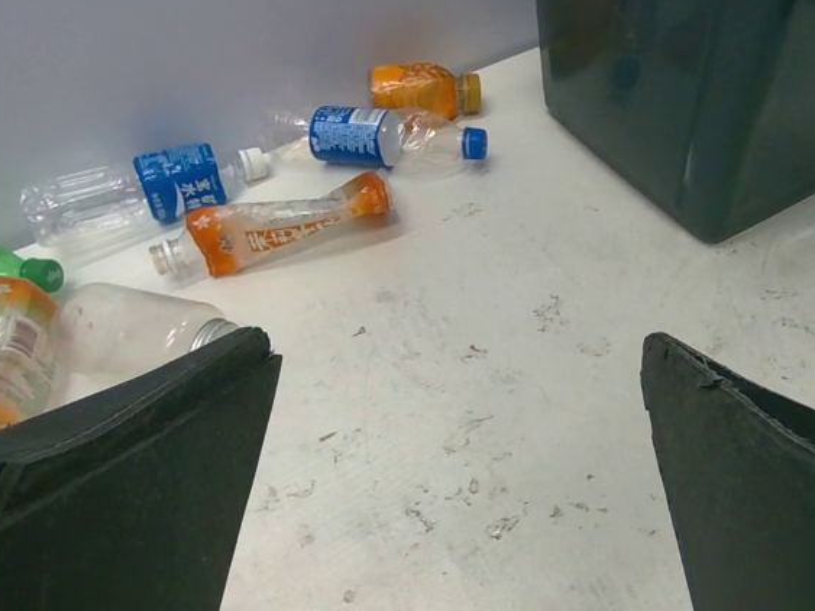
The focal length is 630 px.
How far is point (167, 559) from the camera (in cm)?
9.9
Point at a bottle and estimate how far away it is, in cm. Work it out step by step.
Position in the image: (417, 86)
Endpoints: (371, 80), (481, 98)
Apparent size = sqrt((481 - 371)^2 + (98 - 80)^2) = 111 px
Actual size: about 11.7 cm
Distance from the camera = focal length * actual size / apparent size = 630 * 11.7 / 111 = 66.4 cm
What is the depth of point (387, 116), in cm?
60.5
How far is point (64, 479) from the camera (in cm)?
7.5
